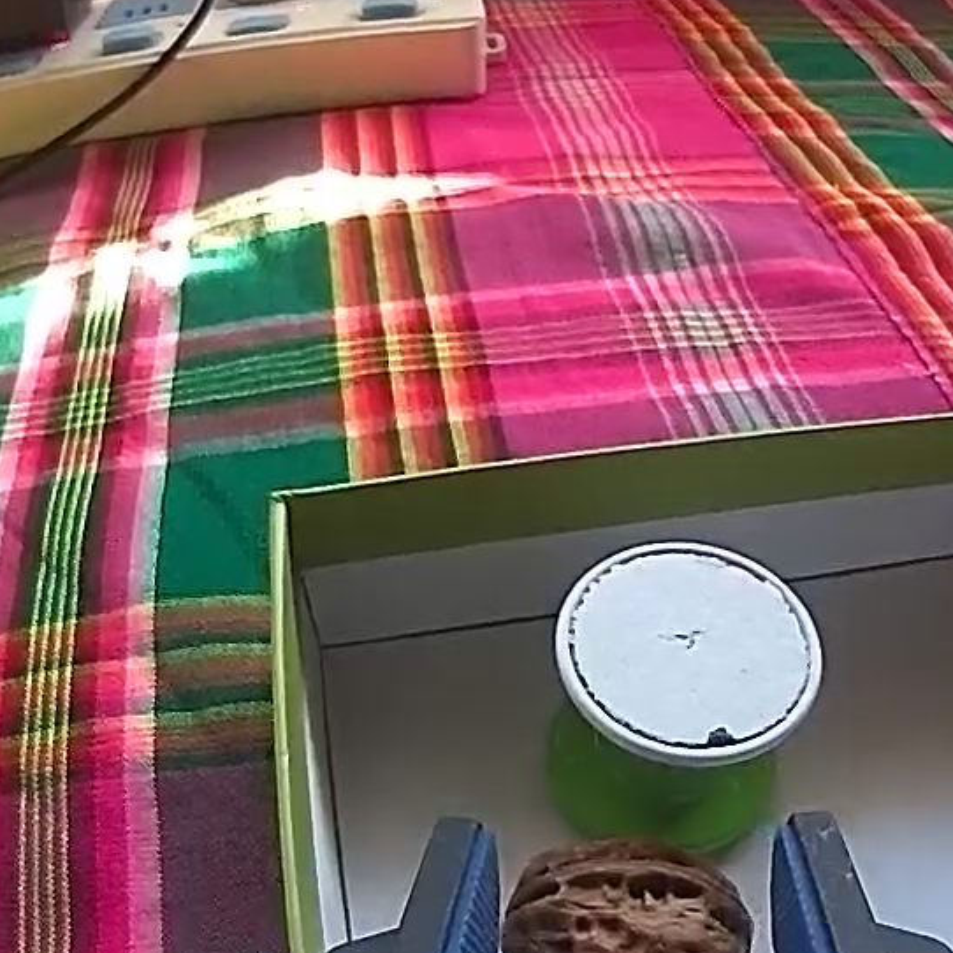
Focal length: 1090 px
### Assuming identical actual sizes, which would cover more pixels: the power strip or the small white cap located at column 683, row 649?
the small white cap

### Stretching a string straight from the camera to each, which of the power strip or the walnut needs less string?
the walnut

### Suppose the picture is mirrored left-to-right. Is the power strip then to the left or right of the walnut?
right

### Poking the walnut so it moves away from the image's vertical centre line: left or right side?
left

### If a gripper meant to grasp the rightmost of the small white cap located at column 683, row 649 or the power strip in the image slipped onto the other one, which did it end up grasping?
the power strip

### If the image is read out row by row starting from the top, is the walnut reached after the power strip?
yes

